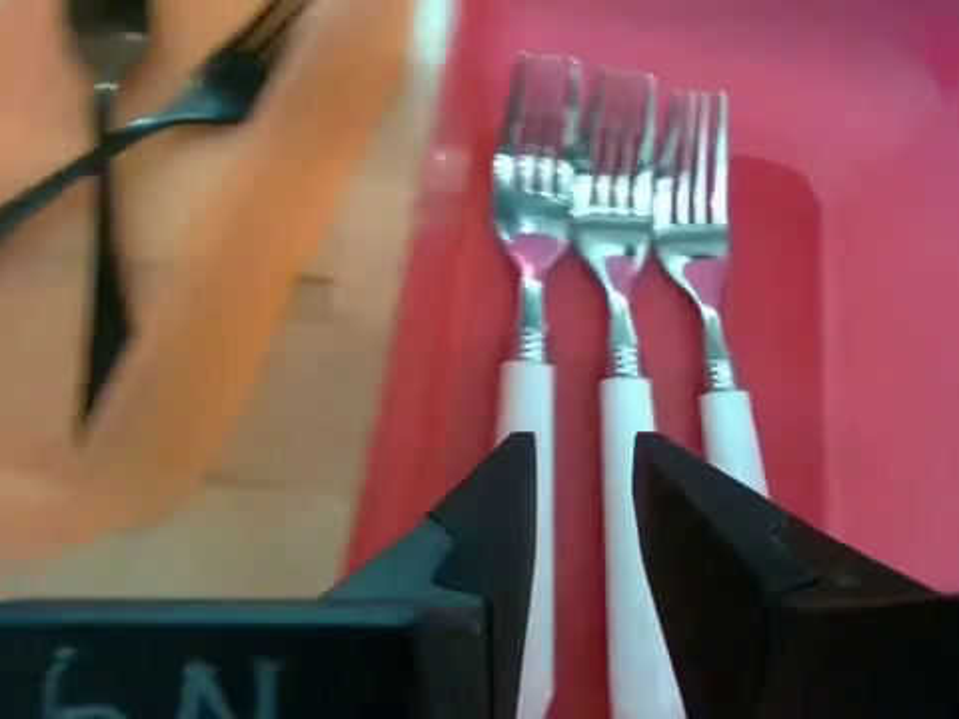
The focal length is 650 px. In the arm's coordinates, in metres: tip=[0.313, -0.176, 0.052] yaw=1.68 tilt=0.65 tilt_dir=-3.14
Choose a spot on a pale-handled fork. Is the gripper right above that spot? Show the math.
Pale-handled fork: pixel (690, 198)
Spot straight below the gripper: (561, 489)
Offset right in the image ≈ 0.037 m
Offset up in the image ≈ 0.083 m
Image right, in the arm's axes = (cos(yaw), sin(yaw)) = (cos(1.68), sin(1.68)) = (-0.109, 0.994)
Image up, in the arm's axes = (-sin(yaw), cos(yaw)) = (-0.994, -0.109)
Move = offset right * image right + offset up * image up = 0.037 * (-0.109, 0.994) + 0.083 * (-0.994, -0.109) = (-0.087, 0.028) m
Goal = tip + move = (0.313, -0.176) + (-0.087, 0.028) = (0.226, -0.148) m
Distance to move = sqrt((-0.087)^2 + 0.028^2) = 0.091 m
Lined up (within 0.02 m)? 0.091 >= 0.02, so no
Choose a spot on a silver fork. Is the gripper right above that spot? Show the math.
Silver fork: pixel (544, 106)
Spot straight below the gripper: (561, 489)
Offset right in the image ≈ -0.006 m
Offset up in the image ≈ 0.111 m
Image right, in the arm's axes = (cos(yaw), sin(yaw)) = (cos(1.68), sin(1.68)) = (-0.109, 0.994)
Image up, in the arm's axes = (-sin(yaw), cos(yaw)) = (-0.994, -0.109)
Move = offset right * image right + offset up * image up = -0.006 * (-0.109, 0.994) + 0.111 * (-0.994, -0.109) = (-0.110, -0.018) m
Goal = tip + move = (0.313, -0.176) + (-0.110, -0.018) = (0.203, -0.194) m
Distance to move = sqrt((-0.110)^2 + (-0.018)^2) = 0.111 m
Lined up (within 0.02 m)? 0.111 >= 0.02, so no
